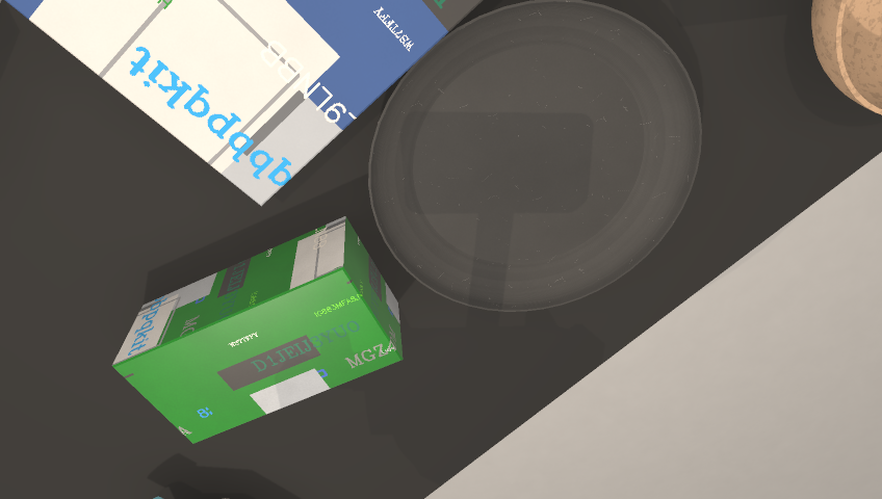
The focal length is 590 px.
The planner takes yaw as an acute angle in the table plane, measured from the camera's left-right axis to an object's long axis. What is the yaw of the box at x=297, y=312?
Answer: about 23 deg
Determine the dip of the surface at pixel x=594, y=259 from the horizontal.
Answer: about 28 deg
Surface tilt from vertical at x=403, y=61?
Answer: about 90 deg
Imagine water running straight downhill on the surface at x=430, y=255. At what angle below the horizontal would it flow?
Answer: about 29 deg
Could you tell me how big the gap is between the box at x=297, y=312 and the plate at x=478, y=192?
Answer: about 1.5 centimeters
